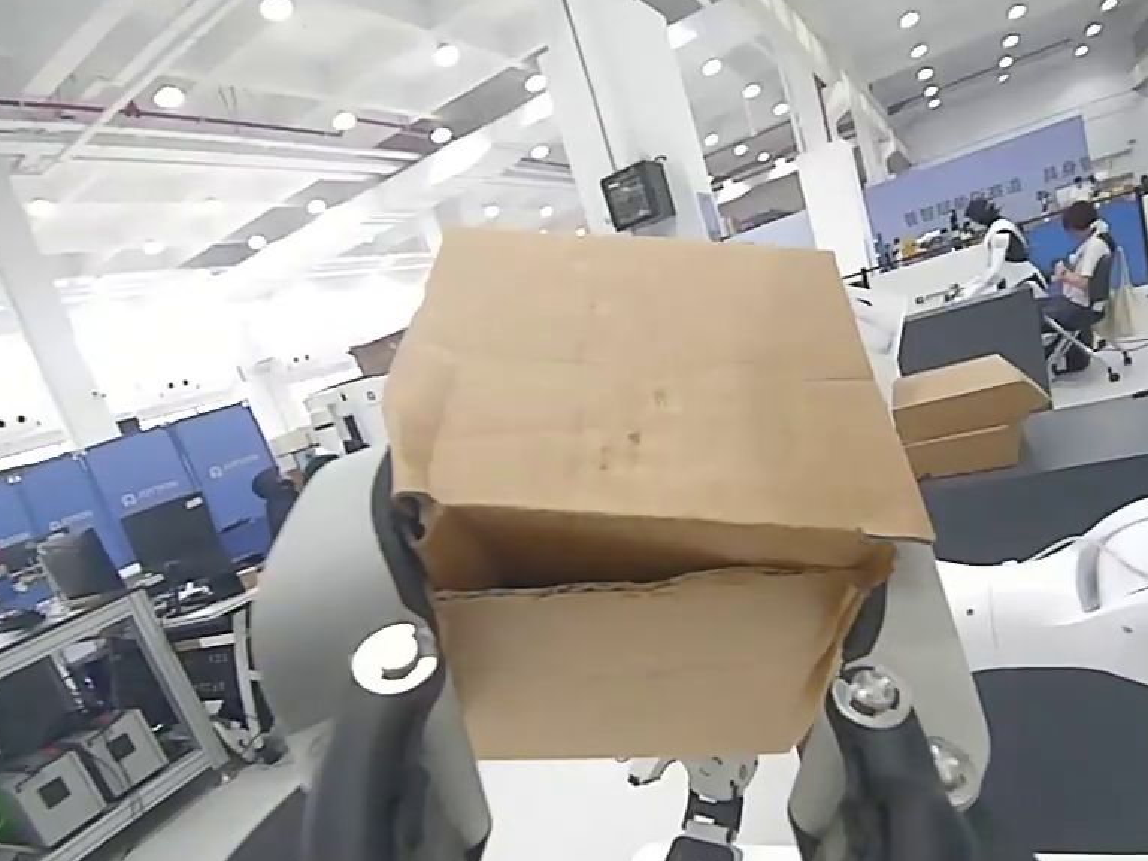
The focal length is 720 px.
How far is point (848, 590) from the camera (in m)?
0.106
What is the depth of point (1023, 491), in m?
1.120
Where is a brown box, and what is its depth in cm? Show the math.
Pixel: (648, 451)
Edges: (401, 495), (915, 487)
Size in pixels = sqrt((915 - 401)^2 + (495 - 487)^2) = 514 px
True size ≈ 7.3 cm
Depth = focal length * true size / size in pixels = 720 * 7.3 / 514 = 10.2 cm
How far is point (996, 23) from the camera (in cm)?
707.2
